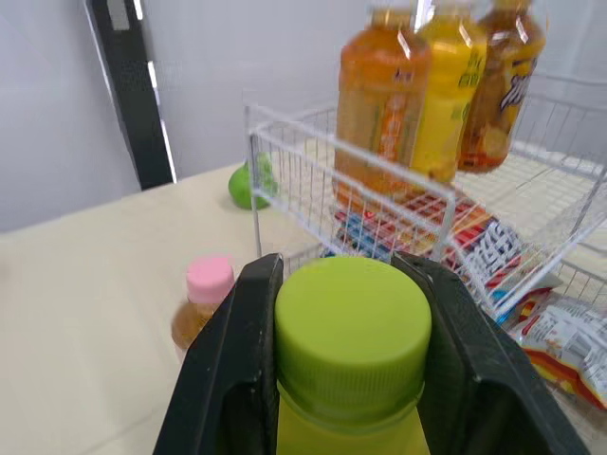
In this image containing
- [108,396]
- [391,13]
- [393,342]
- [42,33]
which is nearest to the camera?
[393,342]

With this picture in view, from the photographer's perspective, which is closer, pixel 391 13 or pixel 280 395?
pixel 280 395

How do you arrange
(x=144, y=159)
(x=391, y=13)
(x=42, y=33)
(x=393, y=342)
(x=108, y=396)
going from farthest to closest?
(x=144, y=159) > (x=42, y=33) > (x=108, y=396) > (x=391, y=13) > (x=393, y=342)

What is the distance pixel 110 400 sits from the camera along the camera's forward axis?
32.2 cm

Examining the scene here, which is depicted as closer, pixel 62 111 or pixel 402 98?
pixel 402 98

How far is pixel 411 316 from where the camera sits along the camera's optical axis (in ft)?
0.229

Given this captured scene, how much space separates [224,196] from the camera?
1.974 ft

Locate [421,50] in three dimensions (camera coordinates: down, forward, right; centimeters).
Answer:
(-10.9, 23.0, 7.2)

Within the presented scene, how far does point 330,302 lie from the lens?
0.074 meters

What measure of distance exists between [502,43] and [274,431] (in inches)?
12.35

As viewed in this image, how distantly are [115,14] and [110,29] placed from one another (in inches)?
0.99

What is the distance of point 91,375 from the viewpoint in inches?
13.45

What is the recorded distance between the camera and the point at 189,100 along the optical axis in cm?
78.1

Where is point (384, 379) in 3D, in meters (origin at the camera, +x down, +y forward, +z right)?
(0.026, 0.064, 0.014)

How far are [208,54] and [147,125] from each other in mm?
193

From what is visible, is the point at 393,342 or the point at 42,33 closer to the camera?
the point at 393,342

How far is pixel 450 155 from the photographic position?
294mm

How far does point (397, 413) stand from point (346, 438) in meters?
0.011

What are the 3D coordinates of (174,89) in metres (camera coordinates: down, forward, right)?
(-0.277, 0.750, -0.262)

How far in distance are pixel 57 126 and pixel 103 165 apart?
0.342 feet

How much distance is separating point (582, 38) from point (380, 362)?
1125 mm

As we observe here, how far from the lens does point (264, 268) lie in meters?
0.082

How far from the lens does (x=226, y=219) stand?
55.0cm
